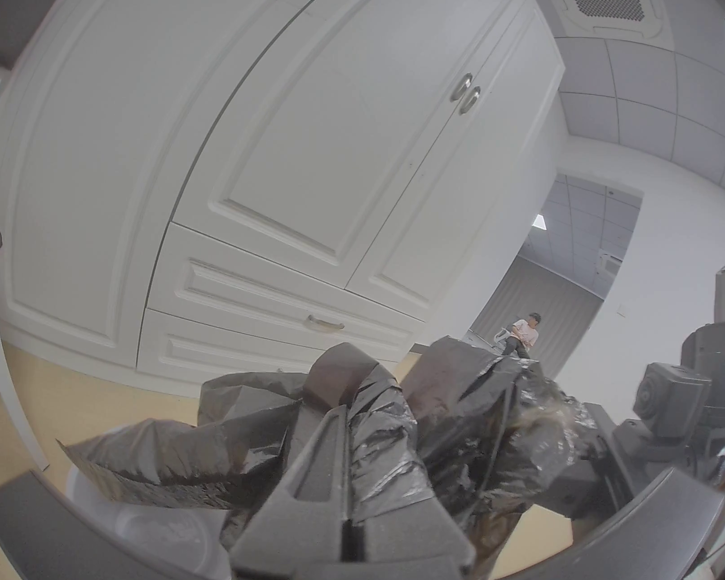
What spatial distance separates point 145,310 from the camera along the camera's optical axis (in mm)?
351

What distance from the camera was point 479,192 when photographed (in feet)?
2.14

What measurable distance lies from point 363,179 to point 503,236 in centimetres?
188.6

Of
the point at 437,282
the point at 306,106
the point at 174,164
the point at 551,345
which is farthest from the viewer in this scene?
the point at 551,345

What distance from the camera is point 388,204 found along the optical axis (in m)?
0.52

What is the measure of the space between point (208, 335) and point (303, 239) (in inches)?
11.82

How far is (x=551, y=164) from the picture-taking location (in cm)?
174.2

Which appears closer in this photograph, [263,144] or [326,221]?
[263,144]

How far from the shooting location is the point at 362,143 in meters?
0.42

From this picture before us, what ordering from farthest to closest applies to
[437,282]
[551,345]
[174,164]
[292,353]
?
[551,345] > [437,282] > [292,353] > [174,164]

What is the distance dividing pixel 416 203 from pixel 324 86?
13.23 inches

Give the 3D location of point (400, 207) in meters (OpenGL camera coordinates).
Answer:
(0.092, 0.199, -0.541)

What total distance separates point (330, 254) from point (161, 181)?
1.174 ft

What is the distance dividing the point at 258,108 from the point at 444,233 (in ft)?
1.84

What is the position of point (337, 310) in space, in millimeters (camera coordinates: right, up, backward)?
(-65, -53, -589)

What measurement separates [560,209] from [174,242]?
15.457ft

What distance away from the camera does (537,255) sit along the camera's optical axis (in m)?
4.76

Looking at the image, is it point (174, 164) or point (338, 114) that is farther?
point (338, 114)

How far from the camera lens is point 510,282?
520.8cm

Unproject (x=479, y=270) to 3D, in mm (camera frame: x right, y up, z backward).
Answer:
(1004, 169, -1890)

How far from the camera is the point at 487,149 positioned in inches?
23.04

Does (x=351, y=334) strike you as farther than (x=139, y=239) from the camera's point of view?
Yes

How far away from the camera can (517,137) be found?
0.62 m
